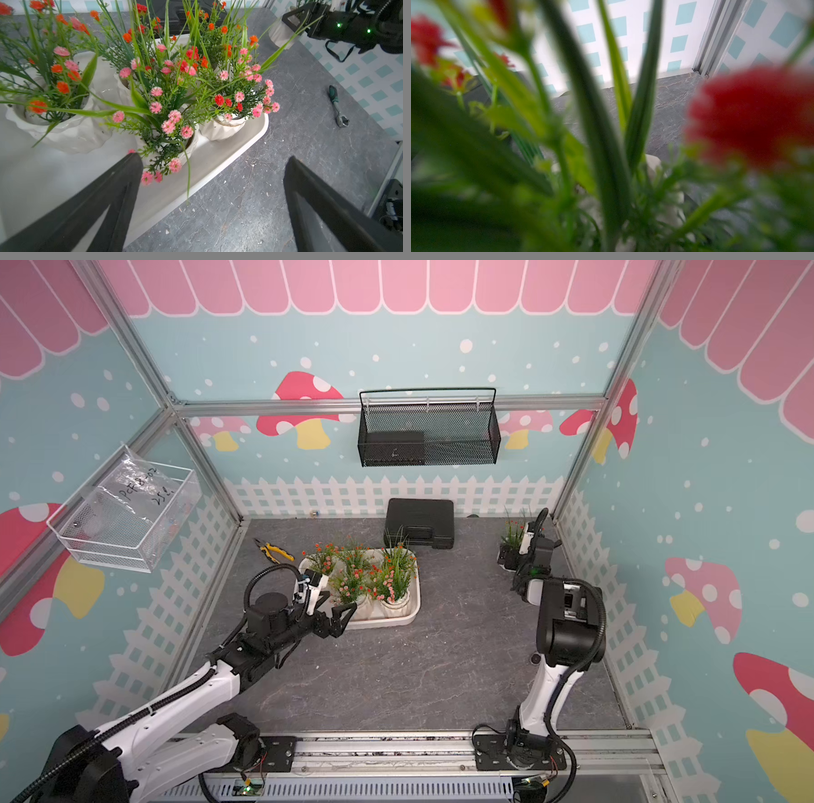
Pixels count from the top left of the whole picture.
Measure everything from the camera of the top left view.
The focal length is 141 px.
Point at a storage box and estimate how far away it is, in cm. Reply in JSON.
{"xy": [218, 166], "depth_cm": 22.3}
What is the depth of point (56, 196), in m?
0.19
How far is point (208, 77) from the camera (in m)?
0.17
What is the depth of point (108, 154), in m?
0.24
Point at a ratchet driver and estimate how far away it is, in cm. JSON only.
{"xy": [335, 102], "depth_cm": 47.2}
